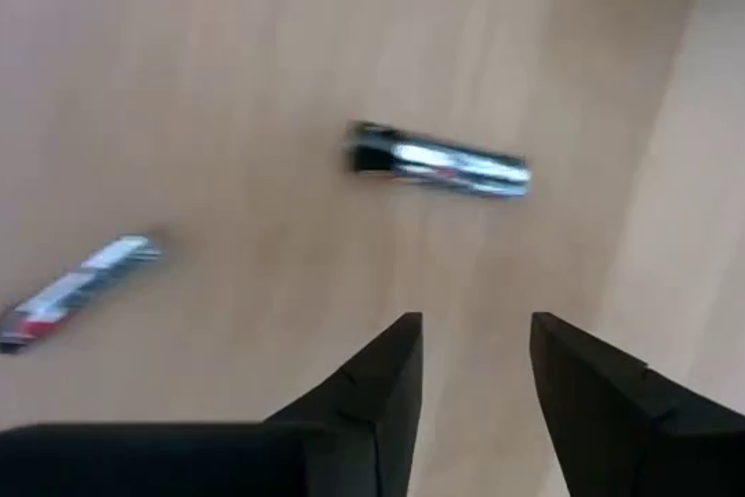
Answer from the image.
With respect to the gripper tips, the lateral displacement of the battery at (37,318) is 11.4 centimeters to the left.
